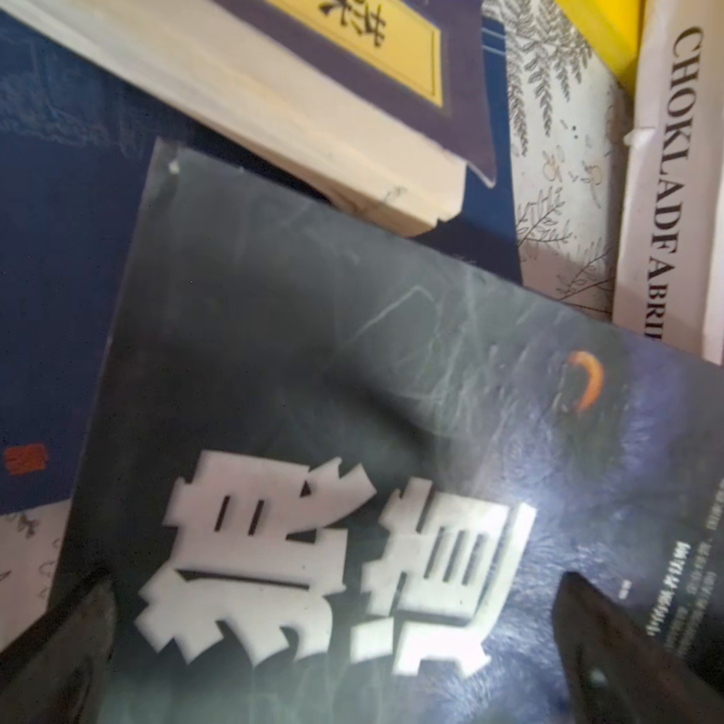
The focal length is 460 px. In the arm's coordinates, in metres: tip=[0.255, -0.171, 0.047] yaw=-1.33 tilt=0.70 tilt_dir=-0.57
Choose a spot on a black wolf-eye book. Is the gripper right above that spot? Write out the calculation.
Black wolf-eye book: pixel (376, 440)
Where the gripper would land: (309, 577)
Error right in the image ≈ 0.013 m
Error up in the image ≈ 0.029 m
Image right, in the arm's axes = (cos(yaw), sin(yaw)) = (cos(-1.33), sin(-1.33)) = (0.238, -0.971)
Image up, in the arm's axes = (-sin(yaw), cos(yaw)) = (0.971, 0.238)
Move = error right × image right + error up × image up = 0.013 × (0.238, -0.971) + 0.029 × (0.971, 0.238) = (0.031, -0.006) m
Target = tip + move = (0.255, -0.171) + (0.031, -0.006) = (0.286, -0.177) m
Distance to move = √(0.031² + (-0.006)²) = 0.032 m
Lined up (within 0.02 m)? 0.032 ≥ 0.02, so no
